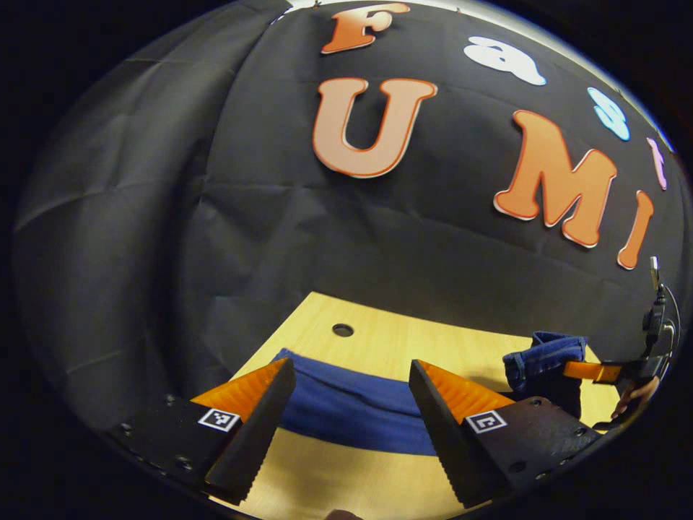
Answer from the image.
the table at column 390, row 347 distance from viewpoint = 23.9 inches
depth to the booth wall at column 354, row 238 = 23.9 inches
farther object (point column 399, row 187 | the jeans at column 354, row 408) = point column 399, row 187
range the jeans at column 354, row 408 to the booth wall at column 354, row 238 = 18.3 inches
depth to point column 447, row 196 = 18.8 inches
farther from camera (point column 524, row 200 vs point column 167, row 219) = point column 167, row 219
